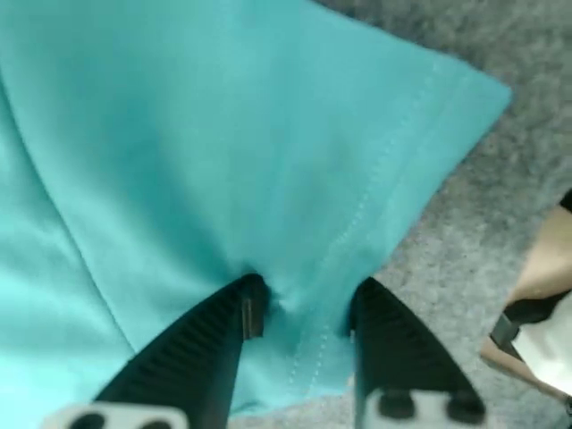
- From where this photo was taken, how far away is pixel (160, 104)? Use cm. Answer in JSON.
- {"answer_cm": 9.6}
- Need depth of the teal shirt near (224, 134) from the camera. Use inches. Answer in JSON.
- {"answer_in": 3.9}
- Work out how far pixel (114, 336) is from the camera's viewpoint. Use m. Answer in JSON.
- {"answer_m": 0.128}
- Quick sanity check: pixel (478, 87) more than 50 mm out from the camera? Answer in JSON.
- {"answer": true}
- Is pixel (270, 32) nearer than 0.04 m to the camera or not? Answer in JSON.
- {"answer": false}
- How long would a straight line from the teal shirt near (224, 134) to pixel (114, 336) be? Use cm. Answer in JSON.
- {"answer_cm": 7.6}
